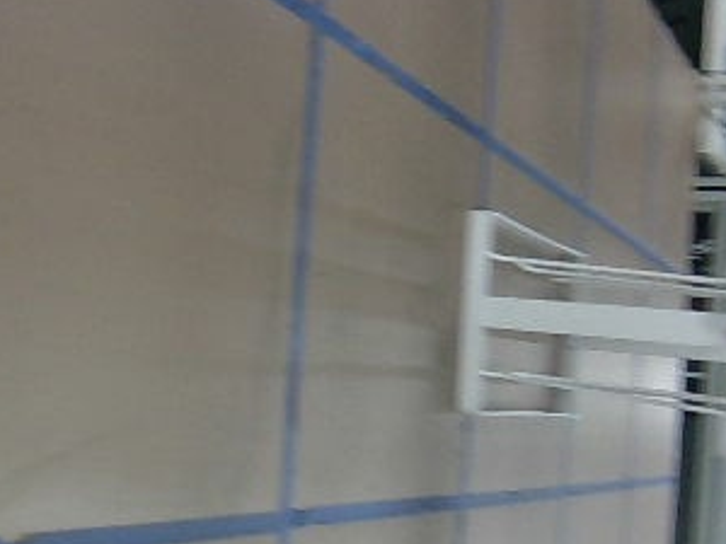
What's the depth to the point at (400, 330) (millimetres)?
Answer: 647mm.
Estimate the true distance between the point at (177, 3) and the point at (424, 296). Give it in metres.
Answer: 0.284m.
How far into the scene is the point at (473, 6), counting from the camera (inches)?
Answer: 27.5in.
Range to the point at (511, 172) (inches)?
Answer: 30.7in.
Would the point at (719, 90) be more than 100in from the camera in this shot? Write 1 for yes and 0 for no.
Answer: 0
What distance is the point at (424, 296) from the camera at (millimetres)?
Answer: 676mm.
